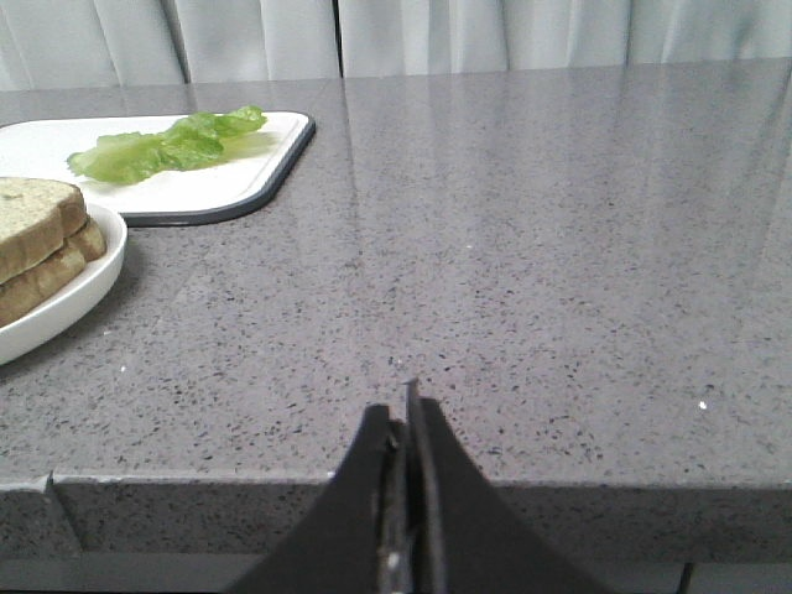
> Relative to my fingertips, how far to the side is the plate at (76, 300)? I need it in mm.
146 to the left
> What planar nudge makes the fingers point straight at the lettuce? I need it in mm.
193 to the left, 0 up
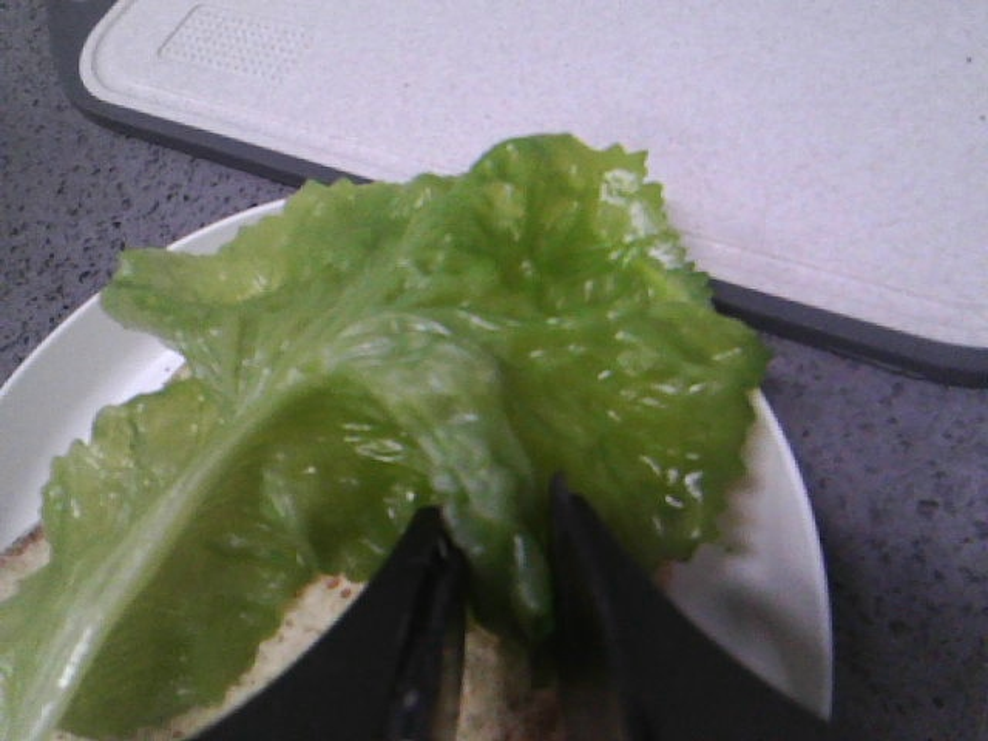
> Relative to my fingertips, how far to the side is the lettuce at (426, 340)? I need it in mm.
13 to the left
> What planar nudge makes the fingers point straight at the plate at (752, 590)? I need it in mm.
45 to the right, 18 down
